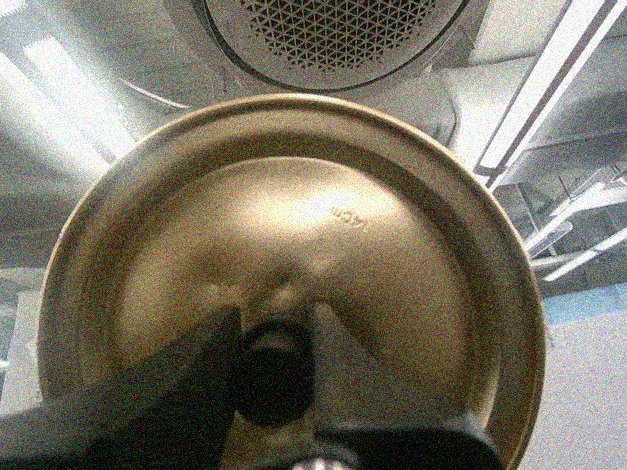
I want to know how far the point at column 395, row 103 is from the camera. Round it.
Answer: about 194 cm
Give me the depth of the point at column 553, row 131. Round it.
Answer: about 217 cm
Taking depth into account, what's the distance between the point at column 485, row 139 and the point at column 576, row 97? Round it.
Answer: about 47 cm
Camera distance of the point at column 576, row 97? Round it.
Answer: about 194 cm
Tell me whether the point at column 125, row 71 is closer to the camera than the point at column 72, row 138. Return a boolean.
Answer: false
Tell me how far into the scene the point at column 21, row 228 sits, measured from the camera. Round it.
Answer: about 229 cm
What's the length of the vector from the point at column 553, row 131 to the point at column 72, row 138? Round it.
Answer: about 242 cm
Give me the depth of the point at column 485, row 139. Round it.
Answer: about 214 cm
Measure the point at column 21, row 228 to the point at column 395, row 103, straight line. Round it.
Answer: about 232 cm
